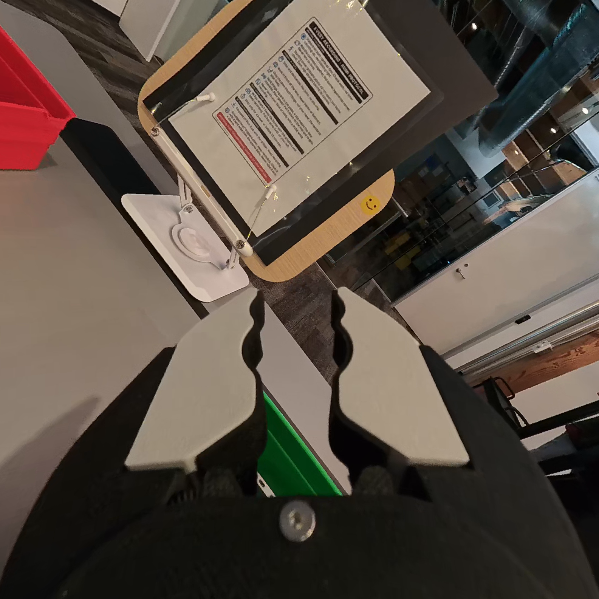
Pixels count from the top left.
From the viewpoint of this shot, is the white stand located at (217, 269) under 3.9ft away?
Yes
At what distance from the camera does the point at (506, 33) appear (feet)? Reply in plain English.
From the look of it, the point at (506, 33) is 12.8ft from the camera.
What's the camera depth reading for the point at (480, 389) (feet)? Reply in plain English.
The distance between the lens and the point at (480, 389) is 8.6ft.
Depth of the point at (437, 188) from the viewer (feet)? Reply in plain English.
The point at (437, 188) has a depth from the camera of 15.1ft.
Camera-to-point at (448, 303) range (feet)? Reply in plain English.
The z-distance from the camera to the point at (448, 303) is 12.5ft.
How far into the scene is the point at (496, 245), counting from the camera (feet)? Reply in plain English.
In this image, the depth of the point at (496, 245) is roughly 11.3ft.
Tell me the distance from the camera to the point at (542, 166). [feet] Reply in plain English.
The point at (542, 166) sits 10.3ft from the camera.
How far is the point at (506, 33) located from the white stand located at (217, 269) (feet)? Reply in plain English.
As the crow flies, the point at (506, 33) to the white stand located at (217, 269) is 17.7ft.
